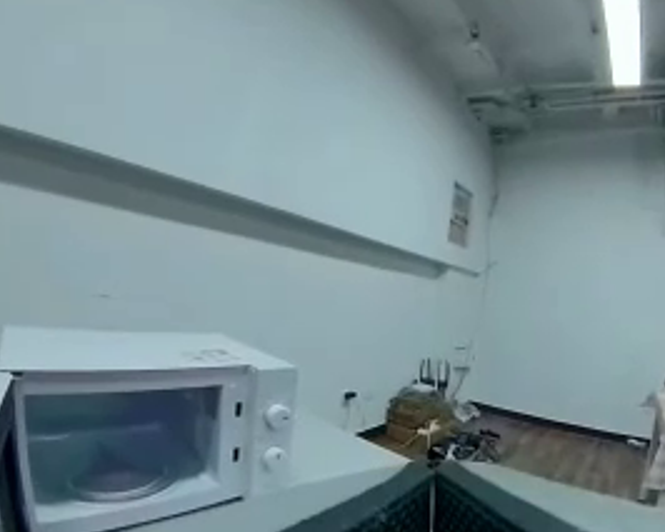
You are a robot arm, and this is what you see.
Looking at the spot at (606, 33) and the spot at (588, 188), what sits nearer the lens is the spot at (606, 33).
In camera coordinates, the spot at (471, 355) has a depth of 3.70 m.
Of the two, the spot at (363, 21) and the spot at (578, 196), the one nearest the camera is the spot at (363, 21).
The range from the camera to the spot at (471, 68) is 2.84 m.
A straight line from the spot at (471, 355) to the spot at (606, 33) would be 3.16 m long.
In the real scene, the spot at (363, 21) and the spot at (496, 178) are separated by 2.35 m, point to point.
